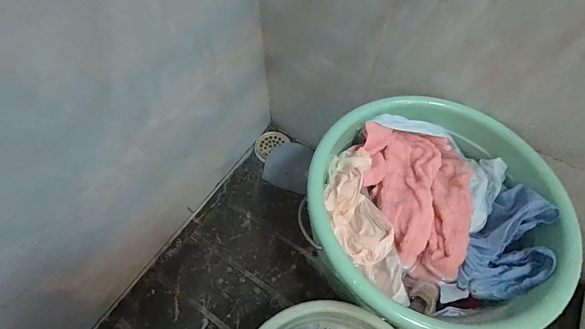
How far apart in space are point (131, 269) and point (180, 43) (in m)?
0.44

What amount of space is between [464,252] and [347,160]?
0.596ft

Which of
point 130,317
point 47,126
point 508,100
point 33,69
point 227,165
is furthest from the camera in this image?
point 227,165

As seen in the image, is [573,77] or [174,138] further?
[174,138]

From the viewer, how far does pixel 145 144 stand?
18.23 inches

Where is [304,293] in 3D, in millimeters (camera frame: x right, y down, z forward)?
(24, 257, 595)

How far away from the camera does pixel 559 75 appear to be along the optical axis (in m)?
0.35

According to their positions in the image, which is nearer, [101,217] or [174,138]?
[101,217]

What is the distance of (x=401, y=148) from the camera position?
1.478ft

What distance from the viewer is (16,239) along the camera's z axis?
1.168 ft

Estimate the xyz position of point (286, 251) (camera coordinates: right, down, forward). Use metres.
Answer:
(-0.013, 0.185, 0.635)

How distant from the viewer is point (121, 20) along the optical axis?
34.8 cm

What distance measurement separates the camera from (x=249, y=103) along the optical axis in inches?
26.18

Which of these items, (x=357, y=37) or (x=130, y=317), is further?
(x=130, y=317)

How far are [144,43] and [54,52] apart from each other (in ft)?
0.34

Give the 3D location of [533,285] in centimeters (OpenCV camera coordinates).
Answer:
(27.5, 13.8, 34.0)

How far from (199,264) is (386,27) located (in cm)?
55.3

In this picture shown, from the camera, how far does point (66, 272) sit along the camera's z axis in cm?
44.8

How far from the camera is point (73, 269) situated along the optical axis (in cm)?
45.8

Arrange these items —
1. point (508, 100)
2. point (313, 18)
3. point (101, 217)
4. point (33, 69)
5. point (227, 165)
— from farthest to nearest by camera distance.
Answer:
point (227, 165)
point (313, 18)
point (101, 217)
point (508, 100)
point (33, 69)

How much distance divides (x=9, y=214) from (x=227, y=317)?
385 mm

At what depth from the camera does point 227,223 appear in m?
0.66

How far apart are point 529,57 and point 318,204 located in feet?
1.01
